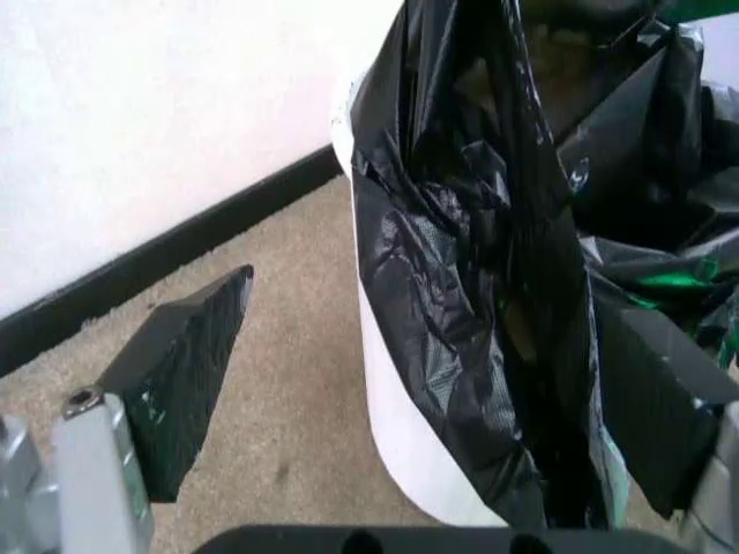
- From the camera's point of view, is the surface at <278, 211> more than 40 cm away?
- Yes
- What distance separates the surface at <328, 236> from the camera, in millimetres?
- It's 615 mm away.
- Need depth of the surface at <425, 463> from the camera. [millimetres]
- It's roughly 318 mm from the lens.
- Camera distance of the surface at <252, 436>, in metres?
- 0.411 m.
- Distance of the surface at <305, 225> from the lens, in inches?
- 24.8 in.
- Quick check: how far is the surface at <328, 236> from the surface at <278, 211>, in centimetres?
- It's about 10.0 cm.
